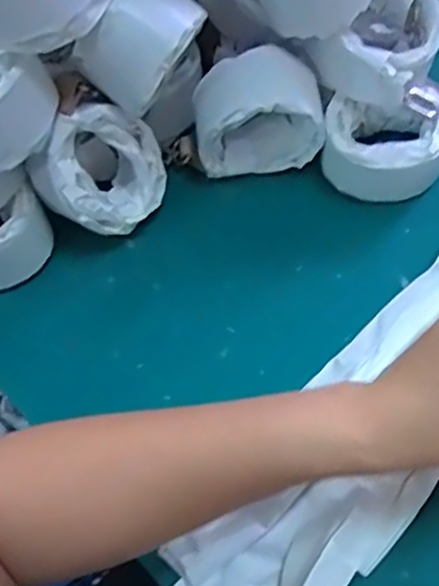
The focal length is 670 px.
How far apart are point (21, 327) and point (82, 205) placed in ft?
0.493

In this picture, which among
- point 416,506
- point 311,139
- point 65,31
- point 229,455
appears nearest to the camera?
point 229,455

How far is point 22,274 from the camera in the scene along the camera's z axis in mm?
536

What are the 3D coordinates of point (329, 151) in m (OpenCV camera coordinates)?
(0.089, -0.112, 0.544)

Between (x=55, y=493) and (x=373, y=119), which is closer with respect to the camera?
(x=55, y=493)

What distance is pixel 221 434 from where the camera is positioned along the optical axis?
31.2 centimetres

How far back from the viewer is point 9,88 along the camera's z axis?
0.426 metres

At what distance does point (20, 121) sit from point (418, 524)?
1.178 feet

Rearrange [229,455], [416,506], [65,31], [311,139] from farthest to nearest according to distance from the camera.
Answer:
[311,139]
[65,31]
[416,506]
[229,455]

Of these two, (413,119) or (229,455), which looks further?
(413,119)

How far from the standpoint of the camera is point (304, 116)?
0.516 meters

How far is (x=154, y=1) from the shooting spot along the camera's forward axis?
457 millimetres

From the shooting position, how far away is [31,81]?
0.437 metres

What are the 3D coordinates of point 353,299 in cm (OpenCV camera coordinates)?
(10.4, 0.5, 51.0)

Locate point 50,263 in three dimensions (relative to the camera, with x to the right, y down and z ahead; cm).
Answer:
(-13.5, -2.2, 55.7)

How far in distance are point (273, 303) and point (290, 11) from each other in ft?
0.674

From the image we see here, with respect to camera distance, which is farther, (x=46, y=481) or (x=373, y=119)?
(x=373, y=119)

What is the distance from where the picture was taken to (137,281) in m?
0.533

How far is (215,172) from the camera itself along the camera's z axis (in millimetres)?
559

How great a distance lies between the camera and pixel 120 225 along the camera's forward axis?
1.742ft

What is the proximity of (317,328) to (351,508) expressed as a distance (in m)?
0.162

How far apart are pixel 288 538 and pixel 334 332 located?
16.5 cm

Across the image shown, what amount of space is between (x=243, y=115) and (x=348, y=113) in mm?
90
